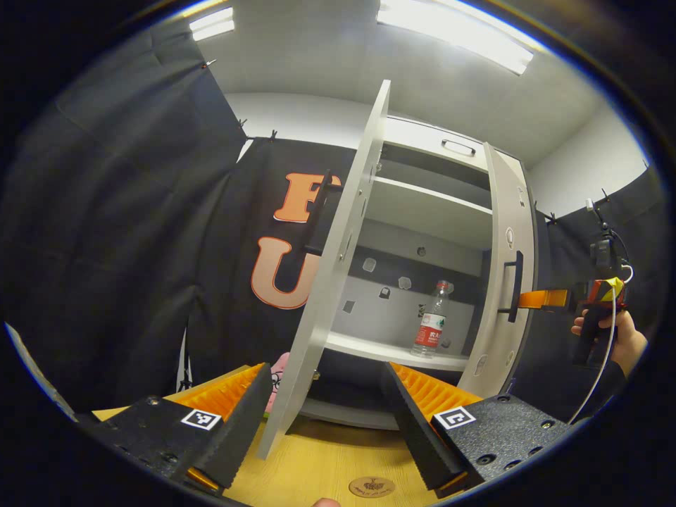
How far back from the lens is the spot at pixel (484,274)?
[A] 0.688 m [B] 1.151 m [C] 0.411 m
A

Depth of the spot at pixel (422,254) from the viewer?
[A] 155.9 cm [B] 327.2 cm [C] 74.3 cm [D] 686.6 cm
C

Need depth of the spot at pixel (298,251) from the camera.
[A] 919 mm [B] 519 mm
A

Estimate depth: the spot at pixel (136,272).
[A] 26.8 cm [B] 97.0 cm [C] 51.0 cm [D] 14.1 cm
C

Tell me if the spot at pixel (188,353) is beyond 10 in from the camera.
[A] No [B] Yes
B

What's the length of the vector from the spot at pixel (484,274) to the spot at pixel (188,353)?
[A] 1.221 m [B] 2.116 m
A

